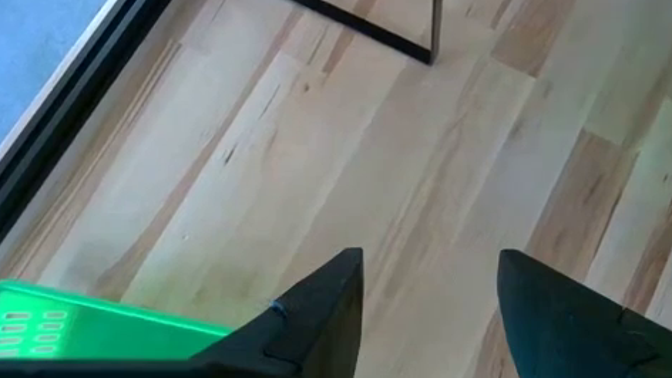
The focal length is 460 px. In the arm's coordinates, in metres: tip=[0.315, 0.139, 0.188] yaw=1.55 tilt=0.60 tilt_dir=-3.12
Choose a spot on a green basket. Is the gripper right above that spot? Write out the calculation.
Green basket: pixel (39, 323)
Spot straight below the gripper: (422, 295)
Offset right in the picture ≈ -0.235 m
Offset up in the picture ≈ -0.019 m
Picture right, in the arm's axes = (cos(yaw), sin(yaw)) = (cos(1.55), sin(1.55)) = (0.021, 1.000)
Picture up, in the arm's axes = (-sin(yaw), cos(yaw)) = (-1.000, 0.021)
Move = offset right × picture right + offset up × picture up = -0.235 × (0.021, 1.000) + (-0.019) × (-1.000, 0.021) = (0.014, -0.235) m
Target = tip + move = (0.315, 0.139) + (0.014, -0.235) = (0.329, -0.096) m
Distance to move = √(0.014² + (-0.235)²) = 0.235 m
Lined up (within 0.02 m)? 0.235 ≥ 0.02, so no
